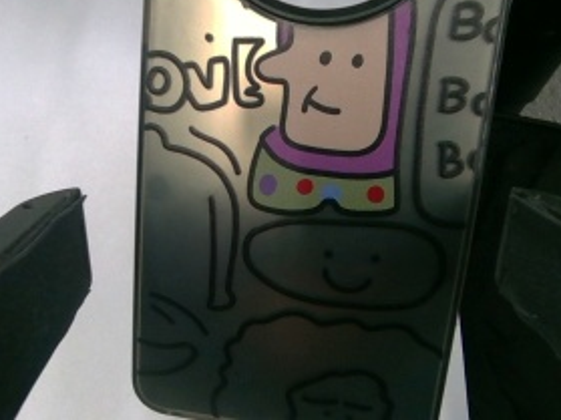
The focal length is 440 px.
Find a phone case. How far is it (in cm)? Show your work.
Position in the image: (316, 107)
Endpoints: (138, 170), (478, 181)
Span in the image = sqrt((478 - 138)**2 + (181 - 170)**2) = 340 px
Actual span ~ 8.0 cm
Distance = focal length * actual span / span in the image = 440 * 8.0 / 340 = 10.4 cm
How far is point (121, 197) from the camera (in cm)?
19.3
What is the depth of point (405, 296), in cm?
10.6
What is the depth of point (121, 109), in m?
0.211
